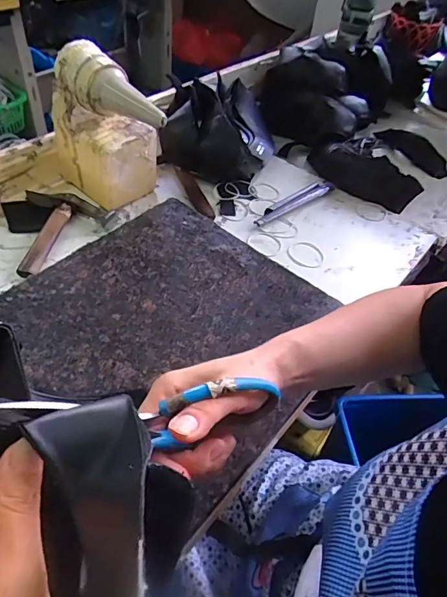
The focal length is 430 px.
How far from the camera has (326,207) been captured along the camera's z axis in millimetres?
764

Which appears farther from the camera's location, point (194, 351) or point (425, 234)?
point (425, 234)

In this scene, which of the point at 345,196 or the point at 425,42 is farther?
the point at 425,42

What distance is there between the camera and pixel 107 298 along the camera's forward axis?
0.544 meters

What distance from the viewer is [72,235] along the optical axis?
660 millimetres

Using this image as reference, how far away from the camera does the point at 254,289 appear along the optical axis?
0.577 metres

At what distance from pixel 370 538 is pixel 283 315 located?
12.10 inches

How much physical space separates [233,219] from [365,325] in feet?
1.225

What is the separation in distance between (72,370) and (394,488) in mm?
339

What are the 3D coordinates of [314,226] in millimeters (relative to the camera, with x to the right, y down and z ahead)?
(154, -121, 725)

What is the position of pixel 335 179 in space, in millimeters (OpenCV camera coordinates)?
(212, -224, 810)

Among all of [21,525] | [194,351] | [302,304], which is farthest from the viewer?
[302,304]

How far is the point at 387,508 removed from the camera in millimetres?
274

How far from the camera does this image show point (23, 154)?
666 mm

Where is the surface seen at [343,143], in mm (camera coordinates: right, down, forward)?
(226, -292, 808)

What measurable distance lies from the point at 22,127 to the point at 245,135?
155.9cm

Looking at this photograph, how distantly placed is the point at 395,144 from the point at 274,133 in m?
0.279

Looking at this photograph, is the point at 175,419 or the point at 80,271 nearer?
the point at 175,419

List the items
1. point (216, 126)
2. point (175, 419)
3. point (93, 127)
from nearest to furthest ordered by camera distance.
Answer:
point (175, 419)
point (93, 127)
point (216, 126)

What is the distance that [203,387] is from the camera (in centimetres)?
26.1

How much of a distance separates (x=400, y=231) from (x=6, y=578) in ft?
2.387

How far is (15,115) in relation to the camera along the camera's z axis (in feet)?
6.153

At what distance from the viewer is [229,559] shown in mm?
577
